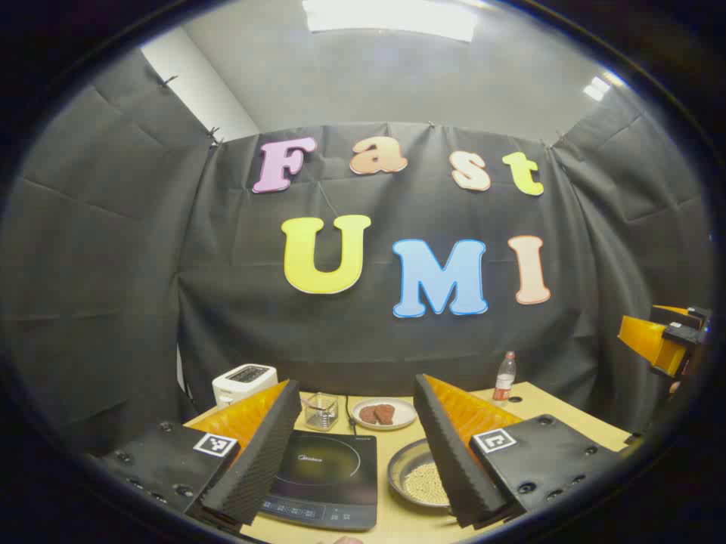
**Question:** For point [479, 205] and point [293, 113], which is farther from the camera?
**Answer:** point [293, 113]

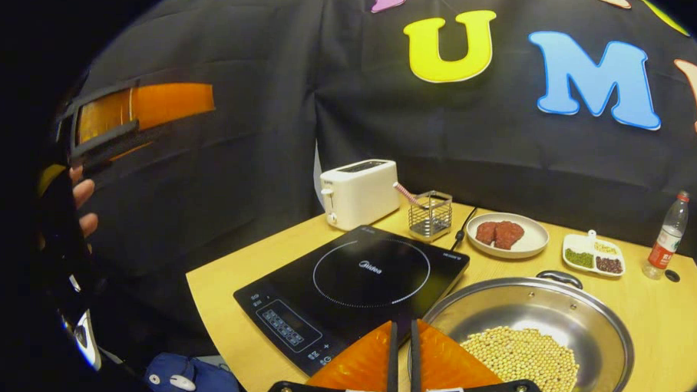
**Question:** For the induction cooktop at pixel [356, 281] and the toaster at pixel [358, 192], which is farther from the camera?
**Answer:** the toaster

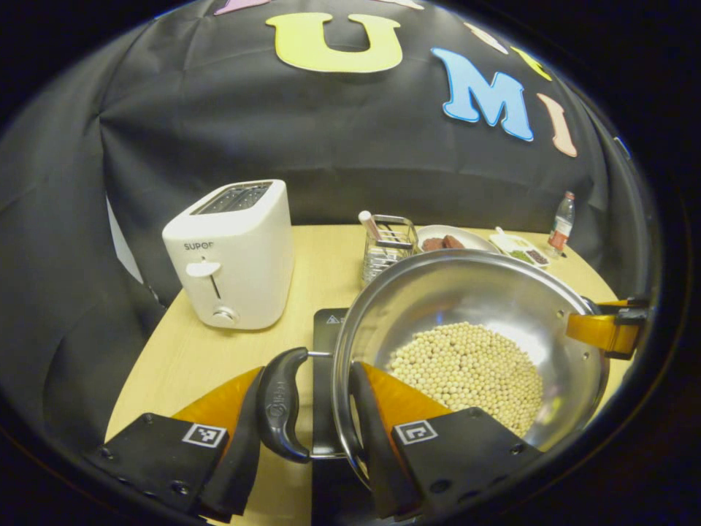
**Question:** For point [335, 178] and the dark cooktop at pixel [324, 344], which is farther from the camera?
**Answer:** point [335, 178]

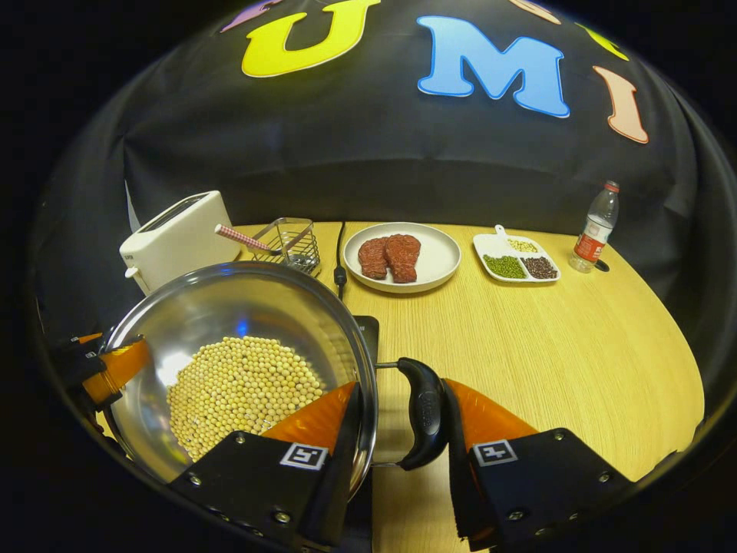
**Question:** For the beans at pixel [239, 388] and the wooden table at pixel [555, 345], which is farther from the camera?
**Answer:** the wooden table

